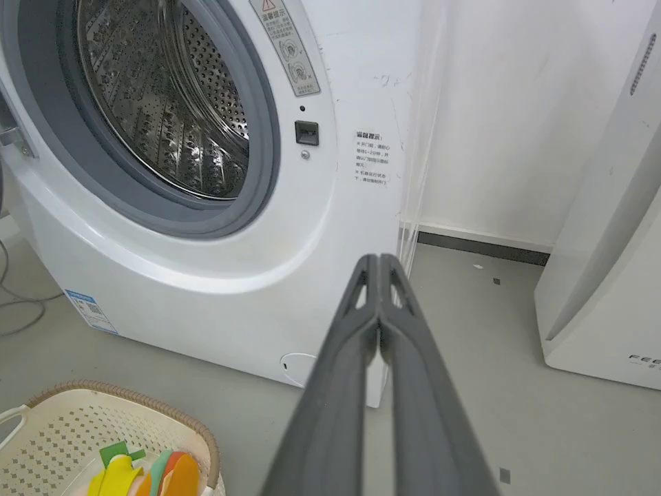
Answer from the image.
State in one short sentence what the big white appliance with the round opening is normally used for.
It is normally used for washing clothes.
quick q: the spot at column 153, row 471 farther from cam than point column 306, row 206?
Yep
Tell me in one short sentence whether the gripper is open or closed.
The gripper is closed, with its fingertips together.
distance camera point column 505, row 150
Answer in centimetres. A rough figure will do. Digits only.
72
Is it the case that point column 584, row 81 is closer to the camera than point column 9, row 160?
Nope
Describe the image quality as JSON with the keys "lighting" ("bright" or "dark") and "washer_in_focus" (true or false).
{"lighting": "bright", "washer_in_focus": true}
What distance separates point column 141, row 191 from the spot at column 153, row 471, in centimetres? A rough figure will do. Digits only.
38
